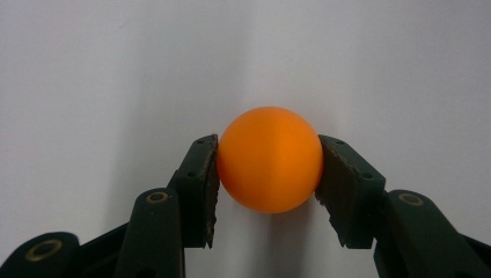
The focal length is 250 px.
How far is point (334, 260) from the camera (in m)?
0.12
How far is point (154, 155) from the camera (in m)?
0.14
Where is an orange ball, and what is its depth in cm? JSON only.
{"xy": [270, 159], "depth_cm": 7.3}
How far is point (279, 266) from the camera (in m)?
0.12
